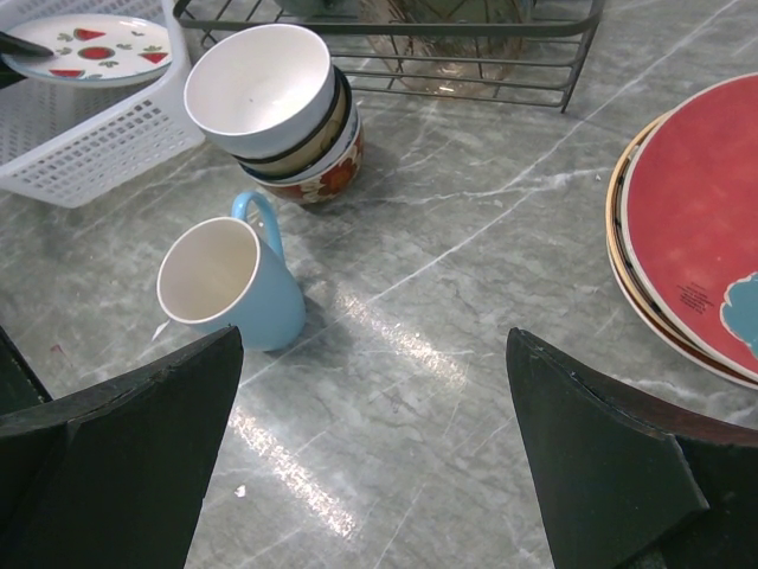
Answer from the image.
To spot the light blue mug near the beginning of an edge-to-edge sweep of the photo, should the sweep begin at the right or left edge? left
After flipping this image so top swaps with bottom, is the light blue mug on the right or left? left
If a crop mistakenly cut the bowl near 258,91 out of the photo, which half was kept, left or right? right
